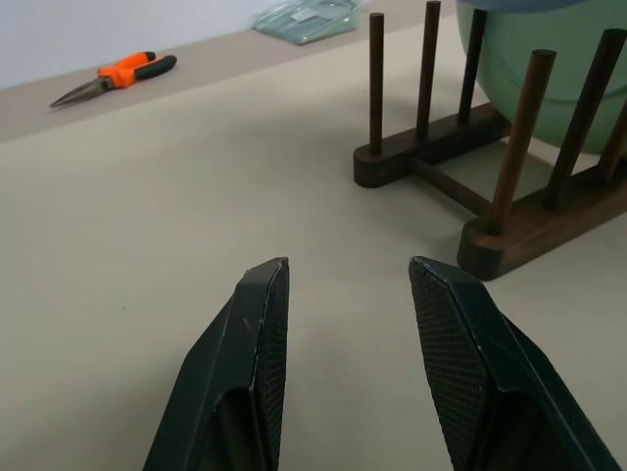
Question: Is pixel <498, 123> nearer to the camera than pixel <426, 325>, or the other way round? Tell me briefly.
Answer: Pixel <426, 325> sits closer.

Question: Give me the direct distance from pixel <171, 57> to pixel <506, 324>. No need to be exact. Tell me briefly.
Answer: I'd say 52 cm.

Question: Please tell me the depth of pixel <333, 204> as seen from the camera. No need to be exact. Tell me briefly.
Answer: The depth is 23 cm.

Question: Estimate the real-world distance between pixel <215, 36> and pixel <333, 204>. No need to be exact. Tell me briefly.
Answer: 49 cm or so.

